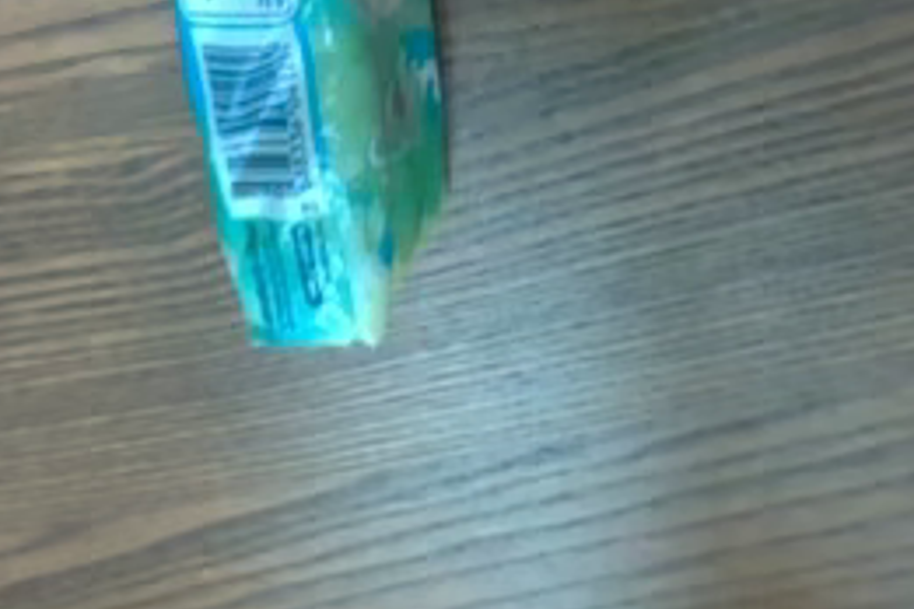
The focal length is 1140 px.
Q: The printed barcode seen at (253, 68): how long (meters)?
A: 0.027 m
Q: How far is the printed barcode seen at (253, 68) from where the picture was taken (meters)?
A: 0.160 m
